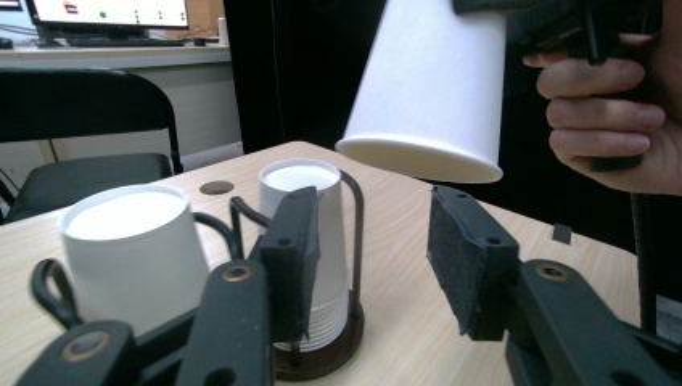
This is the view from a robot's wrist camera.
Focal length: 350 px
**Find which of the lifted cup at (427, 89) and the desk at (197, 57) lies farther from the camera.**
the desk

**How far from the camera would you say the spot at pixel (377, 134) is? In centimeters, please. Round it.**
15 centimeters

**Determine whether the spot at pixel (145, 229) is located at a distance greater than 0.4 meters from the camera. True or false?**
false

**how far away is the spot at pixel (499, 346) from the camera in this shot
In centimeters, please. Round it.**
29 centimeters

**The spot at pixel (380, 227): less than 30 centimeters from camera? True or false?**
false

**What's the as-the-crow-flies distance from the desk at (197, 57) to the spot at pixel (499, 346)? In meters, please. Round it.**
1.73 meters

